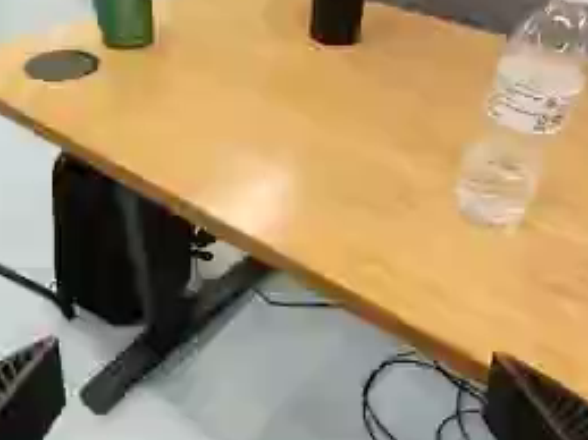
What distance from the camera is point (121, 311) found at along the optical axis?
117.2 centimetres

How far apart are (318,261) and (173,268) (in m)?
0.667

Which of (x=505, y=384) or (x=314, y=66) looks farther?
(x=314, y=66)

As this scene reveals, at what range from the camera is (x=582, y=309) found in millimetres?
394

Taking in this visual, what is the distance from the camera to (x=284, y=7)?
0.877 metres

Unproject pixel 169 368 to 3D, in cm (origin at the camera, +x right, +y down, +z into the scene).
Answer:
(-26.0, 31.0, 111.3)

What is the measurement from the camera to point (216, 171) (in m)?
0.510

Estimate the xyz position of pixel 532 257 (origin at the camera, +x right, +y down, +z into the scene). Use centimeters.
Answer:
(18.8, 3.0, 43.5)

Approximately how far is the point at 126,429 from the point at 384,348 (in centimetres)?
56.1

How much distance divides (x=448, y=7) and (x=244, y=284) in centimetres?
73.7

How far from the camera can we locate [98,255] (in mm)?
1107

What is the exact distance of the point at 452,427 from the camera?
1041 mm

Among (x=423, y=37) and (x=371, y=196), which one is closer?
(x=371, y=196)

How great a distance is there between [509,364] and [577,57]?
0.962ft

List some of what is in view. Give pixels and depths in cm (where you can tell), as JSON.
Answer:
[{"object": "wooden table", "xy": [275, 139], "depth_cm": 56.2}, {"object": "clear bottle", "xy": [525, 114]}, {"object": "round dark disc", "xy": [62, 69], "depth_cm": 65.7}]

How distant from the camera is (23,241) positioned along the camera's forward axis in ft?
4.567

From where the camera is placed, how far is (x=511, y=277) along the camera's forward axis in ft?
1.368
